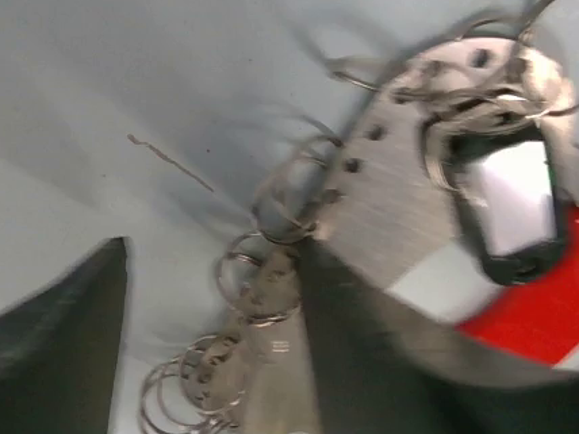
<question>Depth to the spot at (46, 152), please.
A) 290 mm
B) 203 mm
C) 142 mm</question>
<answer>C)</answer>
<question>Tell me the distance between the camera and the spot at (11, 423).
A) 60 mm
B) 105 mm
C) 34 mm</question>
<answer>A)</answer>
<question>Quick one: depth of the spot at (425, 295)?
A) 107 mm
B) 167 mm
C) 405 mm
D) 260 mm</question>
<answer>B)</answer>
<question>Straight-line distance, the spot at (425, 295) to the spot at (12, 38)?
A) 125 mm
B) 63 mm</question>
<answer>A)</answer>
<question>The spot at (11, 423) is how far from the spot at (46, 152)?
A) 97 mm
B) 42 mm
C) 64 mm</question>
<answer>A)</answer>
